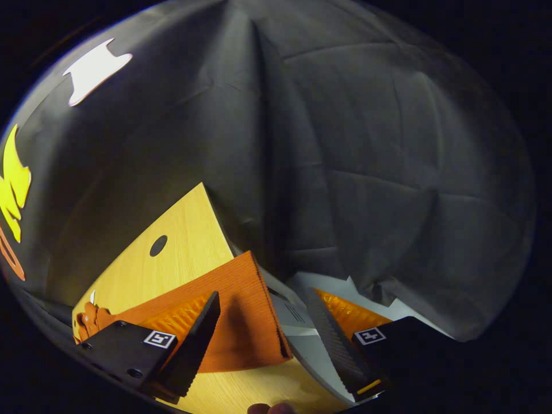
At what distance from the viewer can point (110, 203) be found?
31.2cm

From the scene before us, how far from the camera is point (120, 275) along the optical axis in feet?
0.969

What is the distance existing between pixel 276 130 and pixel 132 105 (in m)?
0.346

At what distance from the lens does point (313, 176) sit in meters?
0.500

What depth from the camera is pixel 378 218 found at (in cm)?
44.0

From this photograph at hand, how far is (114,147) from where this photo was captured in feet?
0.852

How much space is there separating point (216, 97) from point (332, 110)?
251 mm

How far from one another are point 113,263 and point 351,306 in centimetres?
61.8

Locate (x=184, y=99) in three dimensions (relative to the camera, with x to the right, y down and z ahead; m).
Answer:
(-0.185, -0.261, 0.292)

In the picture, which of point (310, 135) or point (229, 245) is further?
point (310, 135)

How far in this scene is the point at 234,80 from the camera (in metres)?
0.307

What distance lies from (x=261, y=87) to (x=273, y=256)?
0.607m

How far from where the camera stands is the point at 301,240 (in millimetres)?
627

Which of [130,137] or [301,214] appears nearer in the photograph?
[130,137]

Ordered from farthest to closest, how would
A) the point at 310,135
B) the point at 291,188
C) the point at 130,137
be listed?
1. the point at 291,188
2. the point at 310,135
3. the point at 130,137

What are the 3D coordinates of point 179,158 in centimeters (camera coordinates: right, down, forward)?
(-21.7, -12.5, 36.4)

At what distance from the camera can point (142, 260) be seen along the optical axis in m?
0.294

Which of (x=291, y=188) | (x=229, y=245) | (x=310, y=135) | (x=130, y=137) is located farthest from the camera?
(x=291, y=188)

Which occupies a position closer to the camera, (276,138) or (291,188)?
(276,138)

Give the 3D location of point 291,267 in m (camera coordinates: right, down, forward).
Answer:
(0.070, 0.288, 0.746)

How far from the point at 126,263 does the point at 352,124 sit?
0.641 m

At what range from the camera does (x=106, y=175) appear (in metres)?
0.277

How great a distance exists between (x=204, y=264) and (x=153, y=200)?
0.303 metres
